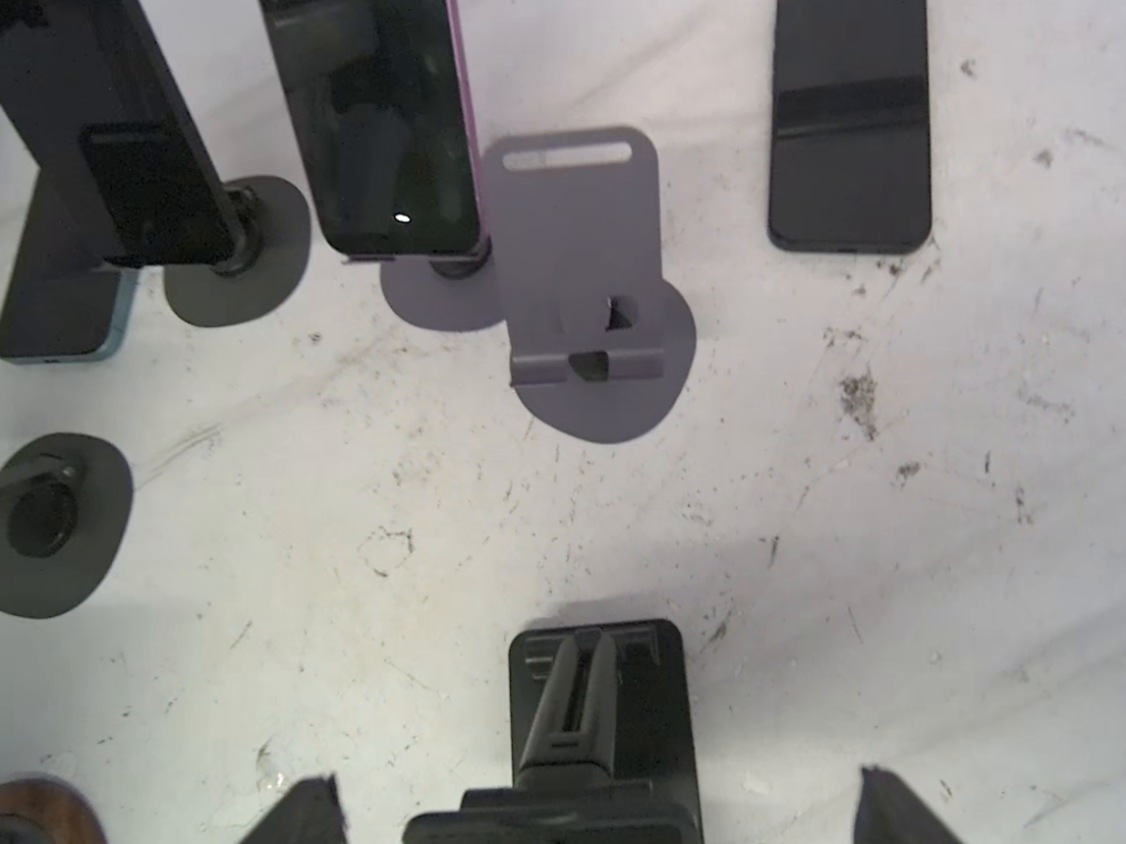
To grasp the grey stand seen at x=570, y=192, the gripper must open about 2.3 inches.
